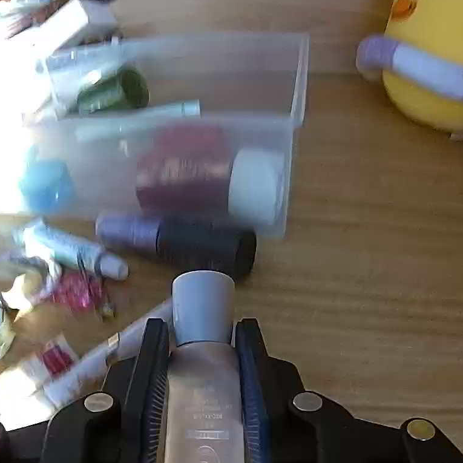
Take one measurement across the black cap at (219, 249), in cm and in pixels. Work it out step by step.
Actual size ~ 4.8 cm
Edge pixels: (157, 239), (254, 256)
Size in pixels = sqrt((254 - 157)**2 + (256 - 239)**2) = 98 px
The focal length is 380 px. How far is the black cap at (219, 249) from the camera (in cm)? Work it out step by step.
Distance = focal length * actual size / size in pixels = 380 * 4.8 / 98 = 18.6 cm
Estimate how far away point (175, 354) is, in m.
0.109
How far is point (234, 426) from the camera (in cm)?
9.2
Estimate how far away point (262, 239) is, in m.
0.202
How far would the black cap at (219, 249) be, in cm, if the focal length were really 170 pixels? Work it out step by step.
Distance = focal length * actual size / size in pixels = 170 * 4.8 / 98 = 8.3 cm
